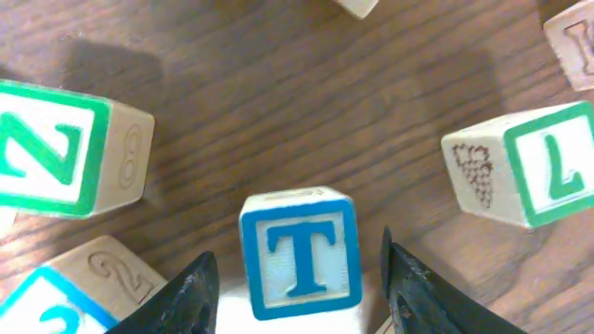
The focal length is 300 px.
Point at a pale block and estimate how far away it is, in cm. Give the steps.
Pixel: (77, 137)
Edges: (58, 216), (78, 94)
Apparent span = √((78 - 58)² + (216 - 94)²) = 124 px
Actual span ≈ 3.0 cm
Distance = focal length × actual span / apparent span = 300 × 3.0 / 124 = 7.3 cm
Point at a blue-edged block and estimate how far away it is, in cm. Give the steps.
Pixel: (303, 282)
Edges: (244, 259), (358, 244)
Apparent span = √((358 - 244)² + (259 - 244)²) = 115 px
Actual span ≈ 3.0 cm
Distance = focal length × actual span / apparent span = 300 × 3.0 / 115 = 7.8 cm
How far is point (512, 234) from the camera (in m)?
0.12
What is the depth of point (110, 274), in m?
0.09
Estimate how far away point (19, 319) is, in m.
0.07
